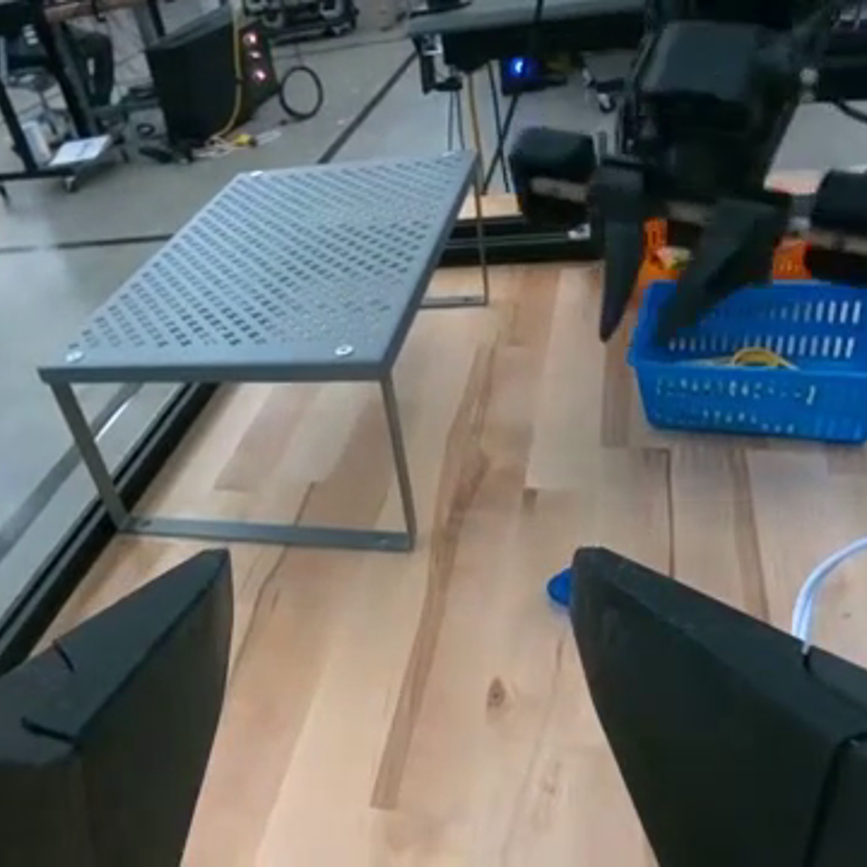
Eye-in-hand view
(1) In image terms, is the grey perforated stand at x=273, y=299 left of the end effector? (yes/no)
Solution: Yes
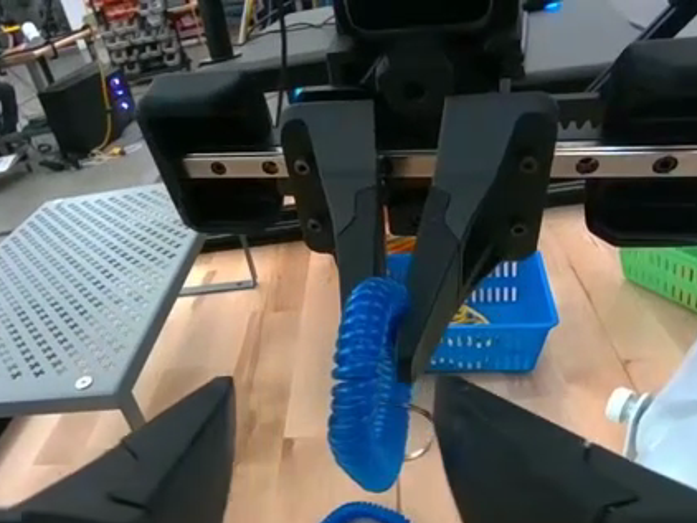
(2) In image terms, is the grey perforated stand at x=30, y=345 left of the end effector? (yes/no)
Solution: Yes
